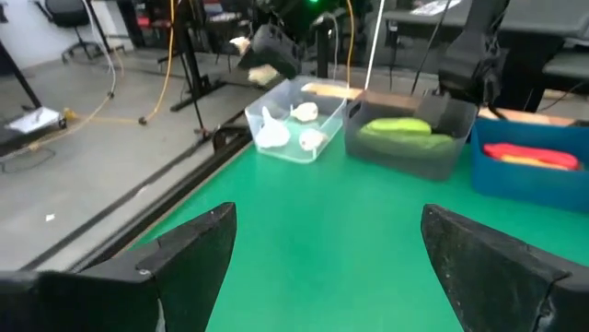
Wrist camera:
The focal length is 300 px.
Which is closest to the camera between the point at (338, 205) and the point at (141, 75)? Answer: the point at (338, 205)
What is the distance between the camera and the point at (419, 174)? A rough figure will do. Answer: about 48 centimetres
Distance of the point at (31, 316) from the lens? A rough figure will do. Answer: about 4 centimetres
